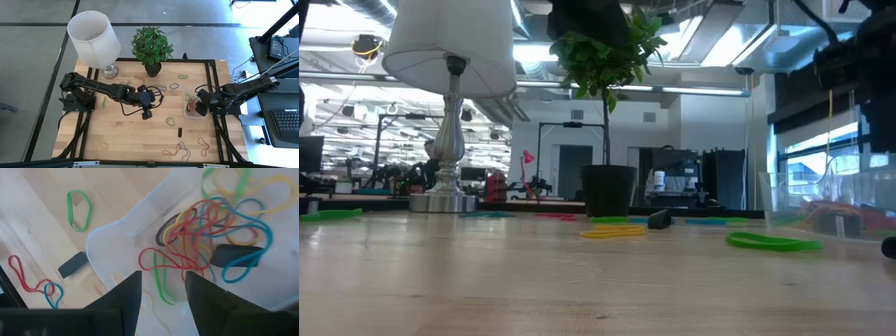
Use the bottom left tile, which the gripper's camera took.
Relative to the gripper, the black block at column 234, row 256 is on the right.
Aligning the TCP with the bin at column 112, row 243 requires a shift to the left.
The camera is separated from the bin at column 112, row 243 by 0.234m.
